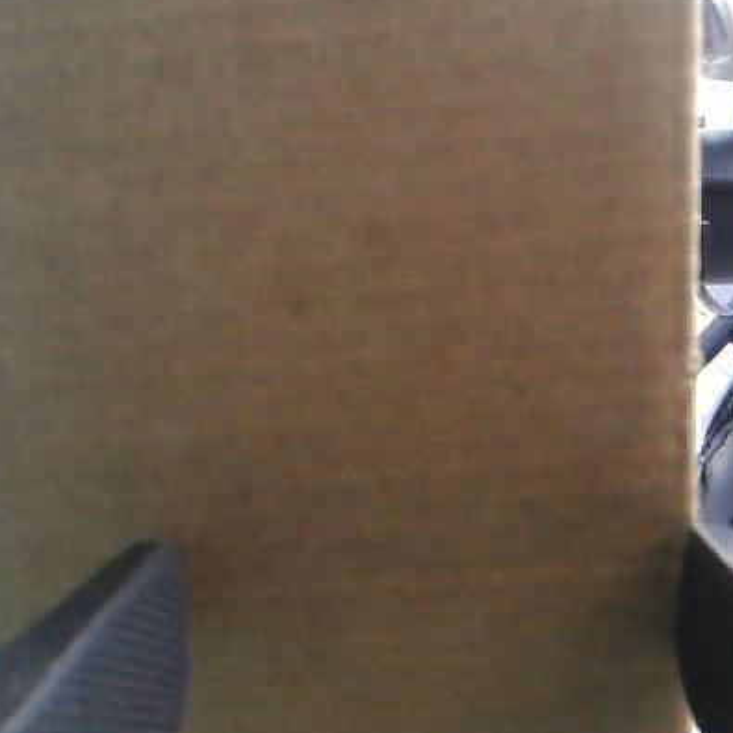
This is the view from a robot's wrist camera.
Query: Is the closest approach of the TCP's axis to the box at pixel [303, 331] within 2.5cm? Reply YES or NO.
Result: NO
